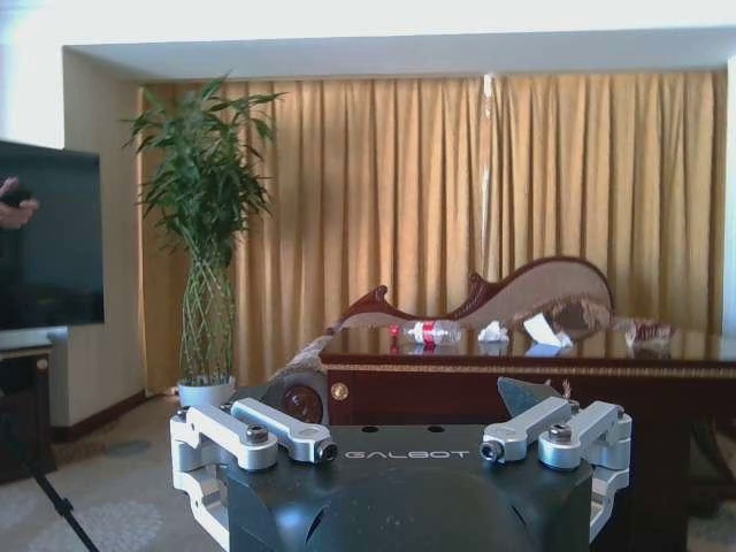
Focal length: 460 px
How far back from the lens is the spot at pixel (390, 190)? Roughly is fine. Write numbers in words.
Three hundred twenty-five centimetres.

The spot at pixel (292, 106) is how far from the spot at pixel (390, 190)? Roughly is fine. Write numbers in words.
Ninety-four centimetres.

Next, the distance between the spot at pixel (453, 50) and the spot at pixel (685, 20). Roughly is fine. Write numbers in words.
One hundred eighteen centimetres.

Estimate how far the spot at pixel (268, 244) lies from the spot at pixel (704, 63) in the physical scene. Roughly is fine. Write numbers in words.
Three hundred ten centimetres.

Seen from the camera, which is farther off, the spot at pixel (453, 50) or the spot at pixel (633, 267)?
The spot at pixel (633, 267).

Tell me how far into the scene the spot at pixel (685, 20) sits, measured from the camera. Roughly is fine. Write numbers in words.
Two hundred thirty-three centimetres.

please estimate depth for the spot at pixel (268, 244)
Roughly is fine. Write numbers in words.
Three hundred thirty-two centimetres.

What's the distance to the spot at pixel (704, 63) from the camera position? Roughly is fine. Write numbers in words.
Two hundred eighty-four centimetres.

